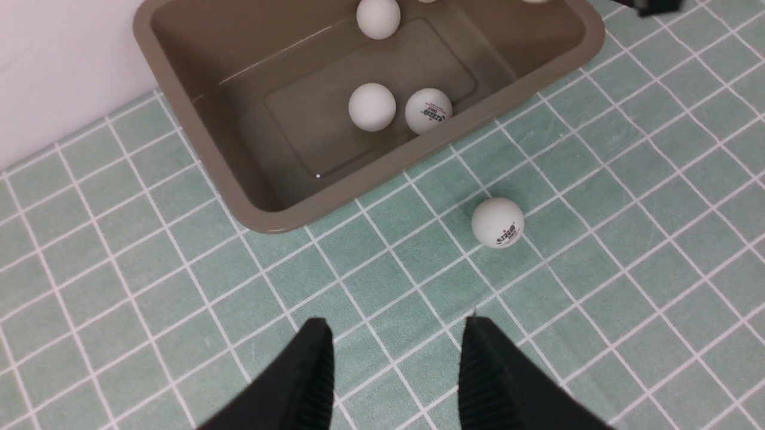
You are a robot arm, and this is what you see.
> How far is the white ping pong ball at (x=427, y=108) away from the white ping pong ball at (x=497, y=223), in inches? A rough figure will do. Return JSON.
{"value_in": 4}
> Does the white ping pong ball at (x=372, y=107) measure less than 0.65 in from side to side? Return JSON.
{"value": false}
